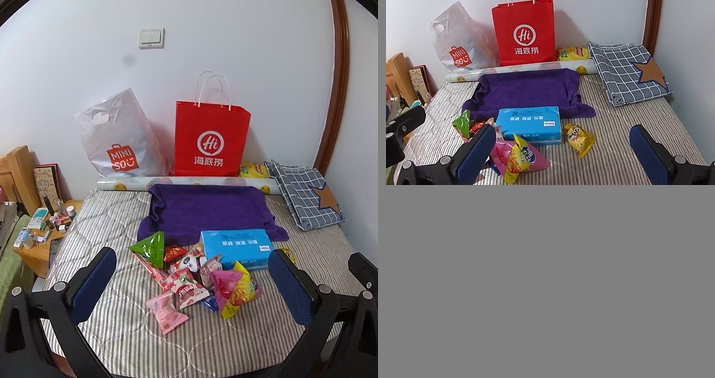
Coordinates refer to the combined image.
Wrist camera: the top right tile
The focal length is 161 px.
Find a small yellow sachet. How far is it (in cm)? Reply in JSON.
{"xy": [578, 138], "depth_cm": 34.8}
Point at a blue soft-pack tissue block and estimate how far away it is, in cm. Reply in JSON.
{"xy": [530, 124], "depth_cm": 34.8}
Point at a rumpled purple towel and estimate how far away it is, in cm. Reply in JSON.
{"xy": [527, 93], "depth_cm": 52.8}
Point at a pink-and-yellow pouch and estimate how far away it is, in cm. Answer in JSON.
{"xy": [519, 158], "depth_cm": 27.6}
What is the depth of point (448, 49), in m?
0.52
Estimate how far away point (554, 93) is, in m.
0.53
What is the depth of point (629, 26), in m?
0.70
